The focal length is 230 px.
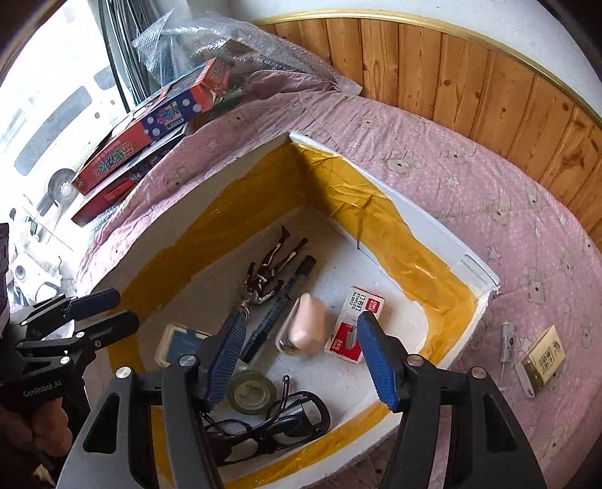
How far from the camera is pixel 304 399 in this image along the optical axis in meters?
0.18

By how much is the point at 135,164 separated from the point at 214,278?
33.2 centimetres

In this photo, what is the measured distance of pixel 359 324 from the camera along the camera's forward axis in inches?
4.49

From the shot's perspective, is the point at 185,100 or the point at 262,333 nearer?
the point at 262,333

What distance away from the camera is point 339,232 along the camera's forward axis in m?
0.28

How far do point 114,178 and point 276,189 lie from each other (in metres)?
0.43

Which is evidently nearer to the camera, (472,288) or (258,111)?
(472,288)

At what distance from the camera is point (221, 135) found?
39.6cm

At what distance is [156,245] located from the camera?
0.19 meters

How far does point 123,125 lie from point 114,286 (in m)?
0.61

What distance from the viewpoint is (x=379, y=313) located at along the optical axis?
213 millimetres

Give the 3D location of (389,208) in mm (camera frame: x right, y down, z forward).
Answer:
(67, -35, 165)

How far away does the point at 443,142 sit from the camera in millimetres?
337

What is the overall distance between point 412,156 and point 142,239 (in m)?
0.39

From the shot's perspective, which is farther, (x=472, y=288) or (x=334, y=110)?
(x=334, y=110)

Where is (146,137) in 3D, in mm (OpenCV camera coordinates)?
(-335, -256, 372)

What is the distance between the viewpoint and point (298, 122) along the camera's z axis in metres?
0.42

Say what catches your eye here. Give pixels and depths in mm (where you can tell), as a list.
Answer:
- black coiled cable [271, 425]
- pale pink rounded case [304, 329]: 203 mm
- QR code [544, 359]
- black marker pen [284, 301]: 240 mm
